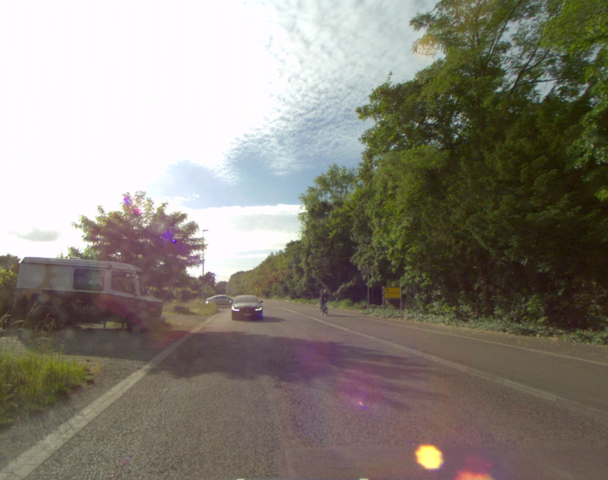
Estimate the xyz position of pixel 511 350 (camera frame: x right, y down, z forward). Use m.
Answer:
(5.34, 2.98, 10.43)

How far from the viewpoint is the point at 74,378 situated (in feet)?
18.4

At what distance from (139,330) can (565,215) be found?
1278 cm

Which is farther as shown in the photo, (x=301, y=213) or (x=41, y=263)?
(x=301, y=213)

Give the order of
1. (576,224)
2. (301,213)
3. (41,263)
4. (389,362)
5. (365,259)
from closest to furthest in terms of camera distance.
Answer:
(389,362)
(576,224)
(41,263)
(365,259)
(301,213)

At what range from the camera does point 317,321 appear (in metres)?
21.2

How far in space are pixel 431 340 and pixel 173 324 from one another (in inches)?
449

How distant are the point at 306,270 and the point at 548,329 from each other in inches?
1372

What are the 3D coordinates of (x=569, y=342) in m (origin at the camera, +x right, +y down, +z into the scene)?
(7.00, 2.88, 11.01)

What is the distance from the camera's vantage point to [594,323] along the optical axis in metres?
10.9

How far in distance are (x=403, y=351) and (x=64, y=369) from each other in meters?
8.30

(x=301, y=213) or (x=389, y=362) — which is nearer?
(x=389, y=362)

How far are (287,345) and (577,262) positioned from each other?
25.3ft

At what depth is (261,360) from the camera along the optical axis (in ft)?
29.4

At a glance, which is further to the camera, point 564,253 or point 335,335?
point 335,335

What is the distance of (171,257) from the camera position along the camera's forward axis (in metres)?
14.3

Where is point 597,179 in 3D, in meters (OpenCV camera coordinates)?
(6.54, -1.26, 10.07)

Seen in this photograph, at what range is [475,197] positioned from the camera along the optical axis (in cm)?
1238

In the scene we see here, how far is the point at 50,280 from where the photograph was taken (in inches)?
467

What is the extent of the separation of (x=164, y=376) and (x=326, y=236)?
38.5 m

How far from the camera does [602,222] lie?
1012 centimetres

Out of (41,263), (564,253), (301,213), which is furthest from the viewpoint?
(301,213)

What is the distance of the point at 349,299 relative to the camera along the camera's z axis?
119ft
